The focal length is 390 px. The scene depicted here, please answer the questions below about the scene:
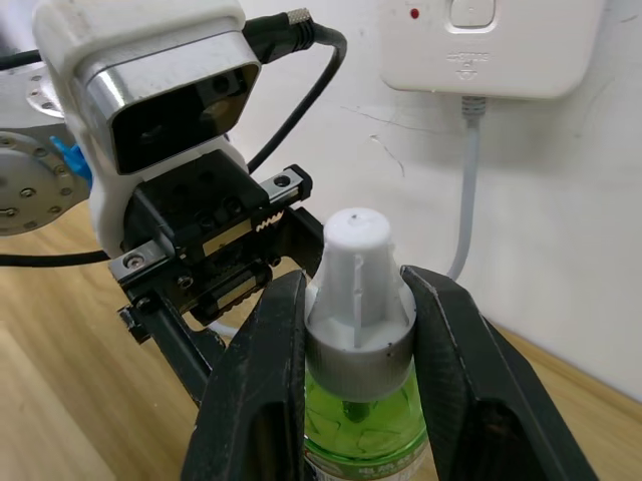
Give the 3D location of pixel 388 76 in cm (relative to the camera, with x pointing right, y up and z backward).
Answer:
(3.2, 7.9, -18.8)

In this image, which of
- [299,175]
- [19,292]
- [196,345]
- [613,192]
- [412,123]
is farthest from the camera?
[19,292]

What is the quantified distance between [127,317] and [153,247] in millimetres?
23

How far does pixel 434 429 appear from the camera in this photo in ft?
0.24

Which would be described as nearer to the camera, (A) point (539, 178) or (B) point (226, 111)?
(B) point (226, 111)

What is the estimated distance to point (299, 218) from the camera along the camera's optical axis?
5.60 inches

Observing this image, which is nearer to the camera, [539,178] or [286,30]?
[286,30]

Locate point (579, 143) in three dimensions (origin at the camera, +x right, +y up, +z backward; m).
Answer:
(0.125, 0.047, -0.188)

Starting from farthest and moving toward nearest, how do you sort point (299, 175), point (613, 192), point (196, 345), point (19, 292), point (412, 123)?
point (19, 292)
point (412, 123)
point (613, 192)
point (299, 175)
point (196, 345)

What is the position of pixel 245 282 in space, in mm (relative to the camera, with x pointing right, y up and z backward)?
(-29, -16, -145)

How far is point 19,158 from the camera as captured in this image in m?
0.14

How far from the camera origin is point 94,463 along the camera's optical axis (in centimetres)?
23.3

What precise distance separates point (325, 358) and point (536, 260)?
8.12 inches

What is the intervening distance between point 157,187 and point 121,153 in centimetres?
2.7

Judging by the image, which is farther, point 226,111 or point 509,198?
point 509,198

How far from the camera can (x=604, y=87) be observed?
16.9cm

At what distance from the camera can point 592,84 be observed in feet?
0.56

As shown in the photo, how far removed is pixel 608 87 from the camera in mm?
168

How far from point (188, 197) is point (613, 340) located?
268mm

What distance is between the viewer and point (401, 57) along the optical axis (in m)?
0.18

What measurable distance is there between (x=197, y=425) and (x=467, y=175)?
0.667 ft

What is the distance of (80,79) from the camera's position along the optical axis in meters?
0.08

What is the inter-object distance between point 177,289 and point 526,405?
0.10 m
